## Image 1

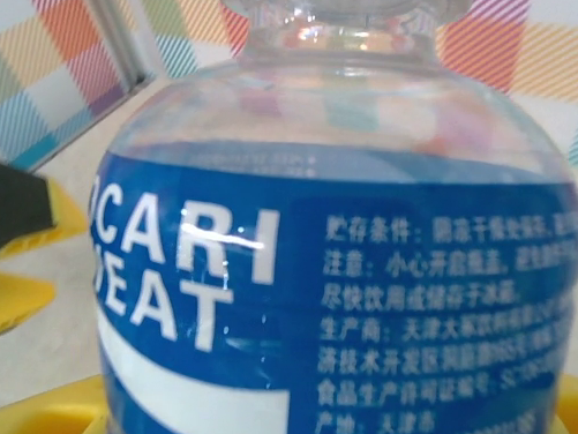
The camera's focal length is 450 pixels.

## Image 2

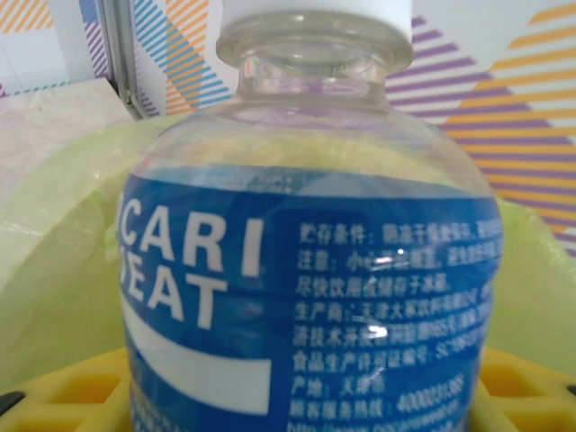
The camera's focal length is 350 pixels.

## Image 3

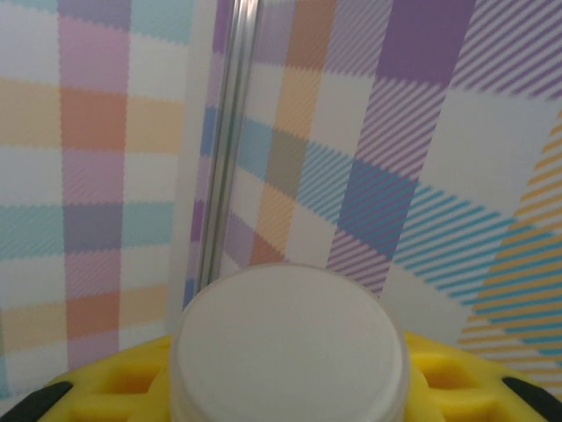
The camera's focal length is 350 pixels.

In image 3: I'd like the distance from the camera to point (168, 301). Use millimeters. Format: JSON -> {"answer_mm": 705}
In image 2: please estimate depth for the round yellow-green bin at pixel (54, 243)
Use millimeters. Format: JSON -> {"answer_mm": 119}
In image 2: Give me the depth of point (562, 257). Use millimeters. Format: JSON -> {"answer_mm": 167}
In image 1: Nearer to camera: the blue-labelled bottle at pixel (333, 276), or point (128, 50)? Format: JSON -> {"answer": "blue-labelled bottle at pixel (333, 276)"}
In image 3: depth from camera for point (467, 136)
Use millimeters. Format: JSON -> {"answer_mm": 288}
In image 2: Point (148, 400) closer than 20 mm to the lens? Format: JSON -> {"answer": false}
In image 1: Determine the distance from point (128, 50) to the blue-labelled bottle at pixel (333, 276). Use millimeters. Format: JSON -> {"answer_mm": 934}
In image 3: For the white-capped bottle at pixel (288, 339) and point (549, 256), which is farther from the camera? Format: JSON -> {"answer": "point (549, 256)"}
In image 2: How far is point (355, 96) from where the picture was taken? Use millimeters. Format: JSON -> {"answer_mm": 75}
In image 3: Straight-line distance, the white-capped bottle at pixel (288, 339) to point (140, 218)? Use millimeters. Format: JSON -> {"answer_mm": 596}
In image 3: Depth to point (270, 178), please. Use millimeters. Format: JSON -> {"answer_mm": 539}
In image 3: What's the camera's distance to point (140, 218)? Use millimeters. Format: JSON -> {"answer_mm": 606}
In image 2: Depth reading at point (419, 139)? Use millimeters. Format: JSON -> {"answer_mm": 68}
